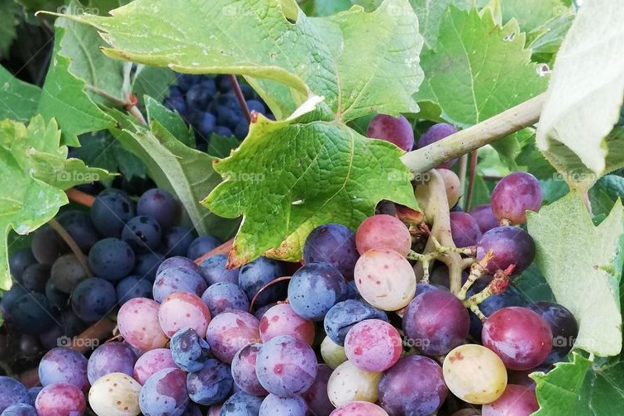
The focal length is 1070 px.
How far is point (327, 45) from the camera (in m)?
0.290
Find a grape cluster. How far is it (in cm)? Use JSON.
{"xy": [243, 398], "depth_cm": 28.8}
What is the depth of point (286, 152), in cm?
26.6
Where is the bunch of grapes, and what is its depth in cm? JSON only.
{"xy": [212, 107], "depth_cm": 43.9}
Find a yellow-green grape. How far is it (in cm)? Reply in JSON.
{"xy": [475, 374], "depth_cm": 26.0}
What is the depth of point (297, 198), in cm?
27.7
